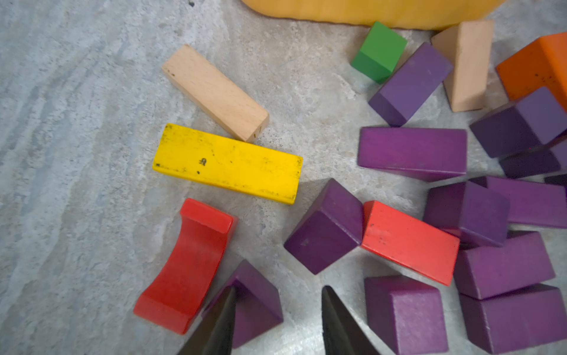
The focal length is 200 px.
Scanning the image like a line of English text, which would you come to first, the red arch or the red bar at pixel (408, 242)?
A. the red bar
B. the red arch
B
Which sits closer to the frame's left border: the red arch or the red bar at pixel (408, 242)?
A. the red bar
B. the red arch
B
